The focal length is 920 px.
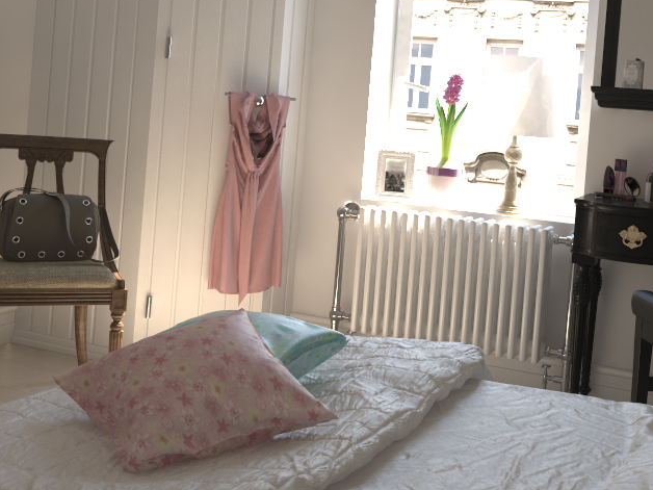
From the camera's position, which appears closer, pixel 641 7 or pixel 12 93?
pixel 641 7

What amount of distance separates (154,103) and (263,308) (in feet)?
3.18

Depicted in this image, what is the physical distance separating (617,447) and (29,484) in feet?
3.44

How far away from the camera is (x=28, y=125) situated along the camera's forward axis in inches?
153

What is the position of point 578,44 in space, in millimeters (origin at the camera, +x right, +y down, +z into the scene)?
(1067, -843, 3762)

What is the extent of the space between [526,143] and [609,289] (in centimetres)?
73

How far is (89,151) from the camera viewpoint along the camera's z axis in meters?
3.50

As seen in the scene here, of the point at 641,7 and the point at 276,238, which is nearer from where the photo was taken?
the point at 641,7

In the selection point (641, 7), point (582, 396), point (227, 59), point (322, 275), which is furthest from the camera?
point (322, 275)

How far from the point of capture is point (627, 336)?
357cm

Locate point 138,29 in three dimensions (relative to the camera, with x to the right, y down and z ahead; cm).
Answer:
(-75, -85, 361)

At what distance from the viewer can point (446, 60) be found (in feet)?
13.2

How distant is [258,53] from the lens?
3726 mm

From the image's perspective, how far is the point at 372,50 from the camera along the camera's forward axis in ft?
12.8

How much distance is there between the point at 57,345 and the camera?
12.8 feet

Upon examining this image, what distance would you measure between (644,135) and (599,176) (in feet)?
0.77

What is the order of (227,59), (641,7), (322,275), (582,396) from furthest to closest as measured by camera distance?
(322,275) > (227,59) > (641,7) > (582,396)

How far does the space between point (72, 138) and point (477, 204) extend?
5.67 ft

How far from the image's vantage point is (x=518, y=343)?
3637 mm

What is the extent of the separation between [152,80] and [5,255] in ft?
2.94

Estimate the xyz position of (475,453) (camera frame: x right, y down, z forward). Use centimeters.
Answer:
(27, 37, 171)

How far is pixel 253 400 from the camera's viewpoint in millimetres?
1579
